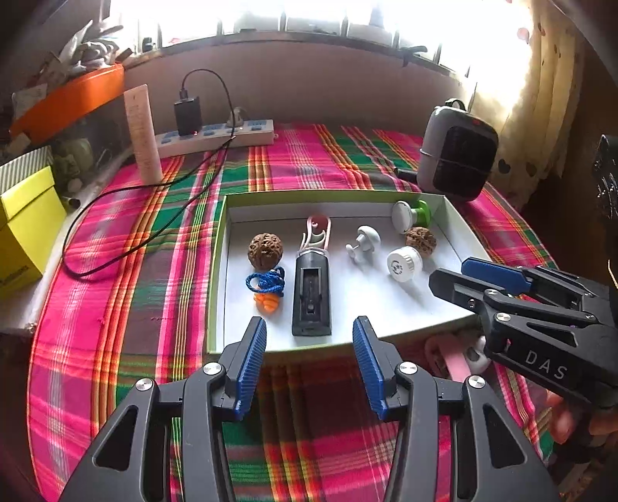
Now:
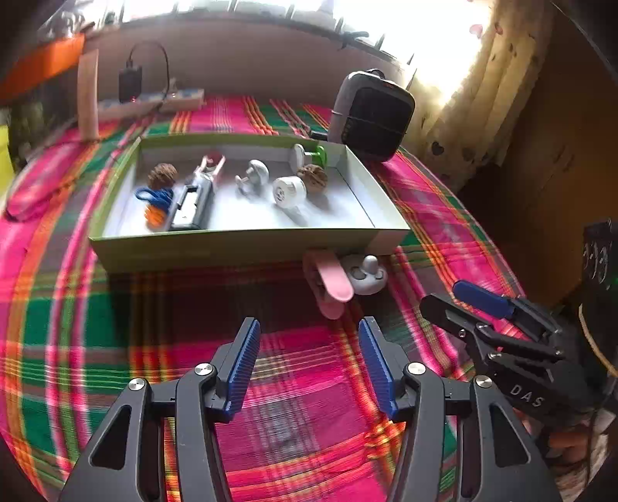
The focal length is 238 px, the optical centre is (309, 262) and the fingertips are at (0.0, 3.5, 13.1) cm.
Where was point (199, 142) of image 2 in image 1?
[295, 199]
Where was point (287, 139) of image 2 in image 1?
[386, 192]
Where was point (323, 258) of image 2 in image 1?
[446, 344]
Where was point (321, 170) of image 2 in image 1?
[430, 233]
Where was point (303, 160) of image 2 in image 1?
[410, 221]
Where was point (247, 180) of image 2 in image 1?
[358, 248]
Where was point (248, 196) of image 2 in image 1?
[361, 267]
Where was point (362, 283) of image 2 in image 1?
[477, 364]
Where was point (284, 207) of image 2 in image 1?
[401, 280]
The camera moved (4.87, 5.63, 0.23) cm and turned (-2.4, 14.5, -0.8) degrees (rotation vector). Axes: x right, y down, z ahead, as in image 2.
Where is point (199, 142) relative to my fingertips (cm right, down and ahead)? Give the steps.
Same point in image 1: (295, 199)
Lens distortion: too large to triangulate
Depth ≈ 20.6 cm
Right of the camera ≈ -11.3 cm
Down from the camera ≈ -12.4 cm
From the fingertips = (right, down, depth) - fingertips = (-11.3, -12.4, 20.6) - (0.0, 3.5, 13.1) = (-11.3, -15.9, 7.5) cm
Would the fingertips close on that exact spot? no
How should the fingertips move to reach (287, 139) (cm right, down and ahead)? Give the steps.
Same point in image 1: (386, 192)
Lens distortion: too large to triangulate
Depth ≈ 23.8 cm
Right of the camera ≈ -2.4 cm
Down from the camera ≈ -13.6 cm
From the fingertips = (right, down, depth) - fingertips = (-2.4, -13.6, 23.8) - (0.0, 3.5, 13.1) = (-2.4, -17.1, 10.7) cm
Would the fingertips close on that exact spot? no
